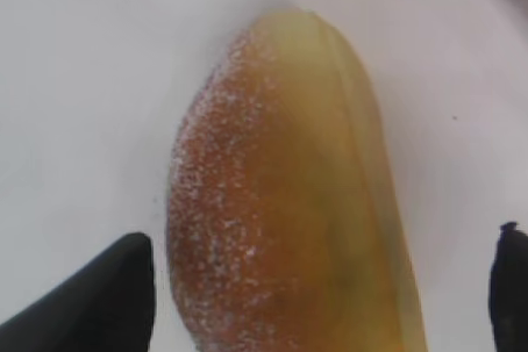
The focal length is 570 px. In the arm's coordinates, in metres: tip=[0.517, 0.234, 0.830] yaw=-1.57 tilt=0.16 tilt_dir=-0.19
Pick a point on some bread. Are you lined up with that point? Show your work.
Bread: at (294, 232)
Going straight down, the gripper lands at: (321, 256)
Error right in the picture ~ -0.006 m
Error up in the picture ~ 0.005 m
Picture right, in the arm's axes = (cos(yaw), sin(yaw)) = (cos(-1.57), sin(-1.57)) = (0.001, -1.000)
Picture up, in the arm's axes = (-sin(yaw), cos(yaw)) = (1.000, 0.001)
Move = error right * picture right + error up * picture up = -0.006 * (0.001, -1.000) + 0.005 * (1.000, 0.001) = (0.005, 0.006) m
Target = tip + move = (0.517, 0.234) + (0.005, 0.006) = (0.522, 0.240) m
Distance to move = sqrt(0.005**2 + 0.006**2) = 0.008 m
Lined up (within 0.02 m)? 0.008 < 0.02, so yes
